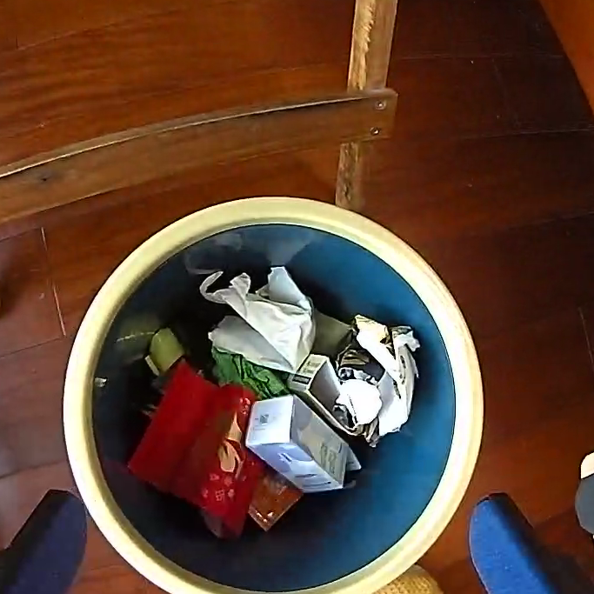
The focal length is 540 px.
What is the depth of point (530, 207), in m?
0.58
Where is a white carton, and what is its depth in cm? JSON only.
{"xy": [286, 433], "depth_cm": 34.1}
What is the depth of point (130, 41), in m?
0.52
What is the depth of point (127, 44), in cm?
51.7
